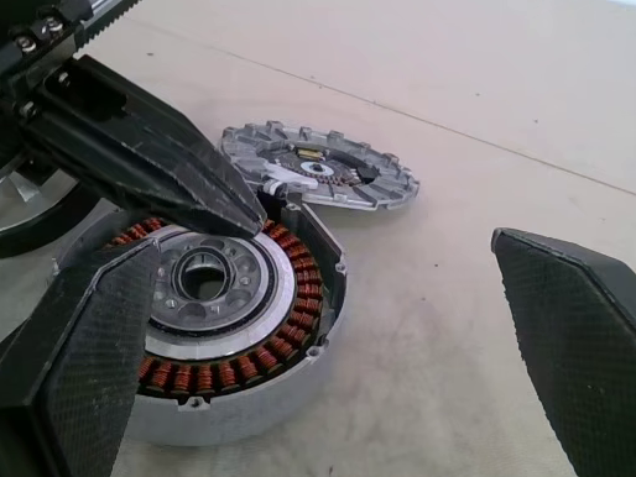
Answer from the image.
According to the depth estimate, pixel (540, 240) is 9 centimetres from the camera.
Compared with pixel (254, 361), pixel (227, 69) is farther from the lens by 18 centimetres.
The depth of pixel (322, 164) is 23 centimetres.
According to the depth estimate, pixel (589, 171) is 27 centimetres from the camera.
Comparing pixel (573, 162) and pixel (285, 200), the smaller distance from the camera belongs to pixel (285, 200).
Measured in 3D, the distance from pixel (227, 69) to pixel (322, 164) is 14 centimetres.
